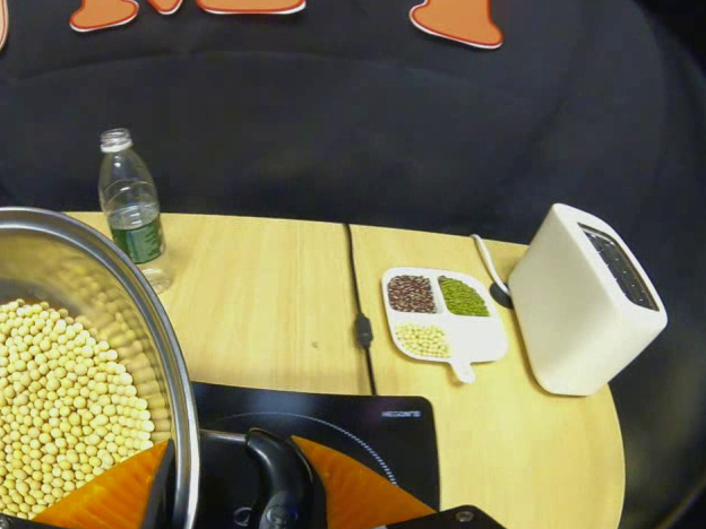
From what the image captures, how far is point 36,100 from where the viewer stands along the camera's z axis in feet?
1.26

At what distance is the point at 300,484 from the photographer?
9.7 cm

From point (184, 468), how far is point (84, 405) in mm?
99

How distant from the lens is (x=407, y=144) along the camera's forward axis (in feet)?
1.89

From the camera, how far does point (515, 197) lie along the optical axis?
0.67m

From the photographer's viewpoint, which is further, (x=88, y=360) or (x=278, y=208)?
(x=278, y=208)

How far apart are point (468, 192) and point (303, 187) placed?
12.06 inches

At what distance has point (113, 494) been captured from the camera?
0.222ft

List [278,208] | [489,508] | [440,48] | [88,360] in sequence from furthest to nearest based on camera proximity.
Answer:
[278,208] → [440,48] → [489,508] → [88,360]

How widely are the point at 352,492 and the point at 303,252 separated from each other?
46.3 centimetres

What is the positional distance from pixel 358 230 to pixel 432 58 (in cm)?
34.3

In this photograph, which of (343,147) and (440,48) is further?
(343,147)

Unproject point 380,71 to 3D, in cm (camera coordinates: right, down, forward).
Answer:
(6.7, -31.6, 47.4)

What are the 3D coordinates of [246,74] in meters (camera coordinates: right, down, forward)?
(-0.128, -0.318, 0.454)

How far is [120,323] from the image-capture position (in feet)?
0.50

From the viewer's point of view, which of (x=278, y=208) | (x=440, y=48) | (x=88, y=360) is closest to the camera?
(x=88, y=360)

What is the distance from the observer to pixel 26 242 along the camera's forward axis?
136 millimetres

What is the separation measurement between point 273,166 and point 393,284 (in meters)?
0.30

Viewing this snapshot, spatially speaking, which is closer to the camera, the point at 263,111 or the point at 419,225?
the point at 263,111

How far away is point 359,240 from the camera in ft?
1.91

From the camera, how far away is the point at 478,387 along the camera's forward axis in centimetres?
38.4

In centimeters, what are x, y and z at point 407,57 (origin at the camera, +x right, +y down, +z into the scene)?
(11.1, -33.6, 45.4)

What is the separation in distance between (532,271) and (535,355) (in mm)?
125
